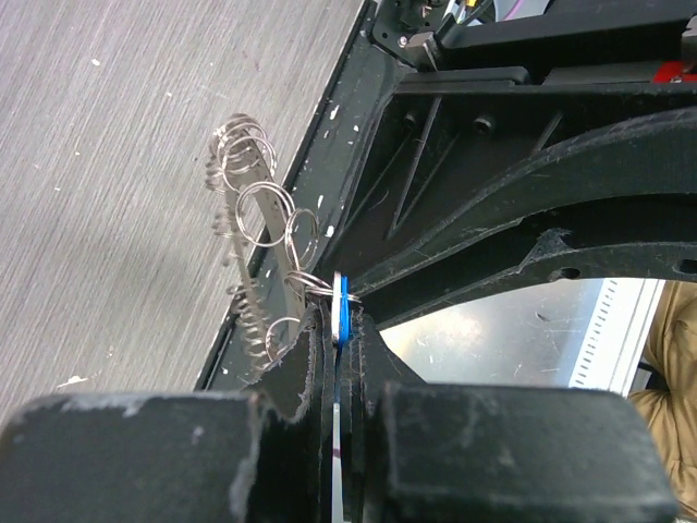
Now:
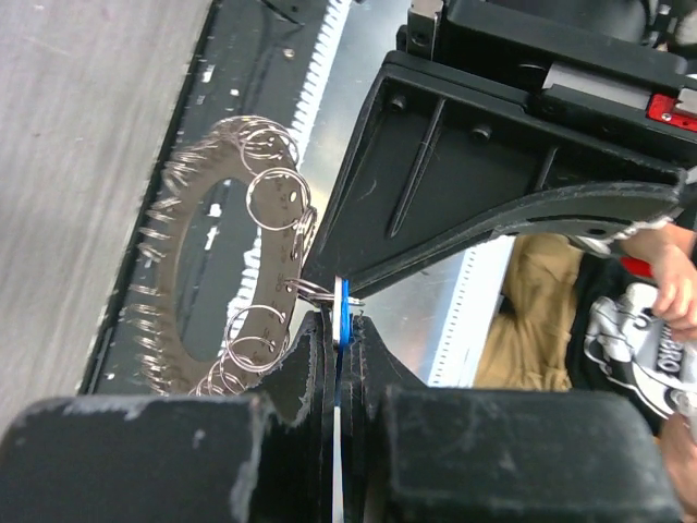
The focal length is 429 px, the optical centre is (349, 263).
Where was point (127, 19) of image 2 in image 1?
[273, 69]
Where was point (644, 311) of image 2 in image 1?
out of view
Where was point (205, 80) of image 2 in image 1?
[331, 117]
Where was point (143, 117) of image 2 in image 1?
[277, 147]
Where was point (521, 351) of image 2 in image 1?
[677, 437]
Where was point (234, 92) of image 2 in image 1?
[355, 128]
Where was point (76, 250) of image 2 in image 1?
[212, 254]
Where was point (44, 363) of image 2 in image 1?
[175, 349]
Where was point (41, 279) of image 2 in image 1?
[183, 276]
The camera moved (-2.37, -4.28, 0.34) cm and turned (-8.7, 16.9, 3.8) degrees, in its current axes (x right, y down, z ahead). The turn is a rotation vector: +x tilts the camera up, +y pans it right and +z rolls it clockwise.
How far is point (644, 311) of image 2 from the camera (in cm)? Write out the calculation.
In image 1: out of view, so can't triangulate
Estimated depth ≈ 94.0 cm
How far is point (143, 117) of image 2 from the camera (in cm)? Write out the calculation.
In image 1: (277, 147)
Lens distortion: small
Without the rotation = (277, 147) rotated by (8.7, -16.9, -3.8) degrees = (115, 67)
Parallax in y = 67 - 117 = -50 px
Pixels from centre = 67 - 263 = -196 px
Depth = (focal length × move down - pixels from centre × move ahead) / parallax = (429 × (-4.28) - (-196) × 0.34) / (-50) = (-1836.12 - (-66.64)) / (-50) = -1769.48 / (-50) = 35.4 cm
